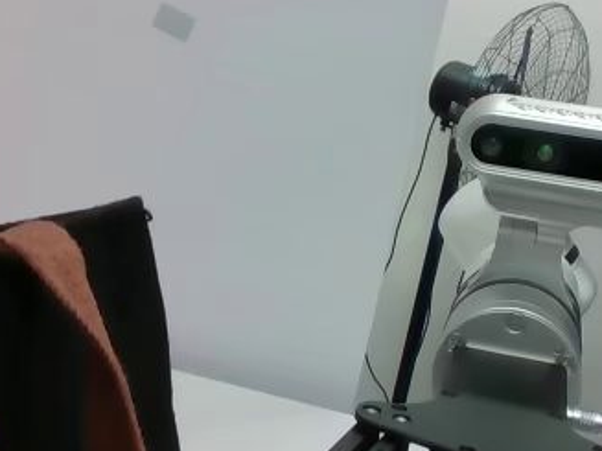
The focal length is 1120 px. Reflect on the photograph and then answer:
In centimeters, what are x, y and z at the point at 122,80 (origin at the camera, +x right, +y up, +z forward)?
(-14.1, 11.5, 88.9)

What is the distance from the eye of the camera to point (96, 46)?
887 millimetres

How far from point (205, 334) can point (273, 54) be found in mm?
231

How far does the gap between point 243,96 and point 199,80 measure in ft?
0.122

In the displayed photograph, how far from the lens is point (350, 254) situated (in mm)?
893

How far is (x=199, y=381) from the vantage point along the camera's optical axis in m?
0.856

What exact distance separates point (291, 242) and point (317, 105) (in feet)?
0.362

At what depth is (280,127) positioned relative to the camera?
2.900 ft

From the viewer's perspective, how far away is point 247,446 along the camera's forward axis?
72.8 centimetres

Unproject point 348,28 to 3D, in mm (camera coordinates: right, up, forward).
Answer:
(37, 152, 868)

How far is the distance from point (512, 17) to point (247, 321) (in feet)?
4.698

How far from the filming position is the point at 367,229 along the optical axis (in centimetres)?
89.0

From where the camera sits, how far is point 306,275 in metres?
0.898

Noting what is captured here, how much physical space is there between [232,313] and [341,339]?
90mm

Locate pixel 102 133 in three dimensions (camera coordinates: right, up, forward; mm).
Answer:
(-158, 73, 896)

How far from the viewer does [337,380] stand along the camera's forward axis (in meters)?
0.907

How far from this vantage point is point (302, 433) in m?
0.779

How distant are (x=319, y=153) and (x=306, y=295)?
0.376 feet
